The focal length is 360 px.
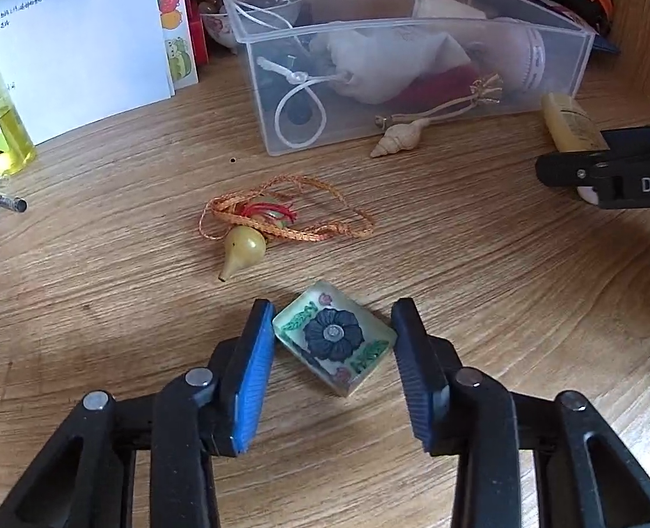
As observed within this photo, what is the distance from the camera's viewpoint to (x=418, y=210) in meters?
0.165

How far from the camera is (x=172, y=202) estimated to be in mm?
173

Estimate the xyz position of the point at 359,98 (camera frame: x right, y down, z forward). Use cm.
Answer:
(1.9, -9.0, 17.9)

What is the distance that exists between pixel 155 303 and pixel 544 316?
0.524ft

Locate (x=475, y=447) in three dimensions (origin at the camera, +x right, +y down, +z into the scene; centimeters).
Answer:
(2.8, 3.6, 5.9)

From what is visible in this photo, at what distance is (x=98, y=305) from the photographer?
0.443 ft

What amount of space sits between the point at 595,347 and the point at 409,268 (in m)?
0.089

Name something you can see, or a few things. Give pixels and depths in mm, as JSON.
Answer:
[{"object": "bottle", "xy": [569, 126], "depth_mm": 170}, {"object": "dark blue flower", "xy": [336, 337], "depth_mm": 115}, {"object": "seashell", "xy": [397, 137], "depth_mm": 184}, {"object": "yellow gourd charm", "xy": [246, 242], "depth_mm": 137}, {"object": "bin", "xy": [278, 134], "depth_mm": 181}]

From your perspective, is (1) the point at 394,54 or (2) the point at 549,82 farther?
(2) the point at 549,82

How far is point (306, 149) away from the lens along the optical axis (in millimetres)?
196

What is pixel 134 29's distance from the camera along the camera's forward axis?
0.200m

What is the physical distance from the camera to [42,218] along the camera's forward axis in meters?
0.169

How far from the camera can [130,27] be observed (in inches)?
7.77

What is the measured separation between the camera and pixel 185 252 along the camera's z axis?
6.03 inches

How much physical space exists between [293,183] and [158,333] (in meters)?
0.099

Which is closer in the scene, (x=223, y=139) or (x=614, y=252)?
(x=614, y=252)

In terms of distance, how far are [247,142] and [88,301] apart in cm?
12.9

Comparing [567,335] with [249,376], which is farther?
[567,335]
